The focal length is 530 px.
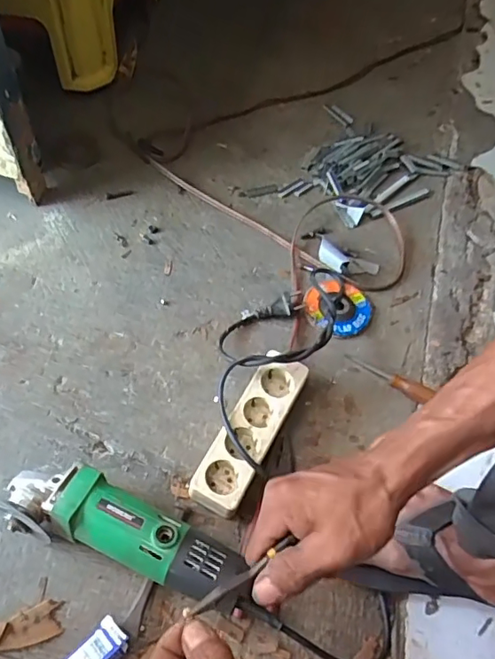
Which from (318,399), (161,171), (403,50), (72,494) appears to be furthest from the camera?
(403,50)

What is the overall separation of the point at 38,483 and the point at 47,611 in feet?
0.416

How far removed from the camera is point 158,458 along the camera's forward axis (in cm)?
59.7

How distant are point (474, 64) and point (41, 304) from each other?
36.65 inches

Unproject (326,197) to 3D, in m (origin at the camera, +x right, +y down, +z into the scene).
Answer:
(0.113, -0.197, 0.844)

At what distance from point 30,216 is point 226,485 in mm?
488

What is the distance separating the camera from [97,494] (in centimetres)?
49.4

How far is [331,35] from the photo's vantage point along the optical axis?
1.315 m

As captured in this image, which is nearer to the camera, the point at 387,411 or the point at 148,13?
the point at 387,411

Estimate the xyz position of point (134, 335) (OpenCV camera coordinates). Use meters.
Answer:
(-0.151, 0.010, 0.679)

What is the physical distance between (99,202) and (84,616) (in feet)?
1.868

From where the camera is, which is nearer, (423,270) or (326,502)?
(326,502)

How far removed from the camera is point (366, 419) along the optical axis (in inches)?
26.05

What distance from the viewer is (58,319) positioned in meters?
0.675

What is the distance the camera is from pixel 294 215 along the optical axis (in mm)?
829

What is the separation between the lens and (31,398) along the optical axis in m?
0.609

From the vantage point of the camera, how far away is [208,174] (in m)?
0.842

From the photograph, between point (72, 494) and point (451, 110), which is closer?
point (72, 494)

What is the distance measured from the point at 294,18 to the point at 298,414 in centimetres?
102.0

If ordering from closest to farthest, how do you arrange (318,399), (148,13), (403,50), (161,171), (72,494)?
(72,494), (318,399), (161,171), (148,13), (403,50)

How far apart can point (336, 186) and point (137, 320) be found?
1.258 feet

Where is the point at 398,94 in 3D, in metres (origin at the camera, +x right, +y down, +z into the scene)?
(0.266, -0.425, 1.047)

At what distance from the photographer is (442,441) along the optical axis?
36.8 cm
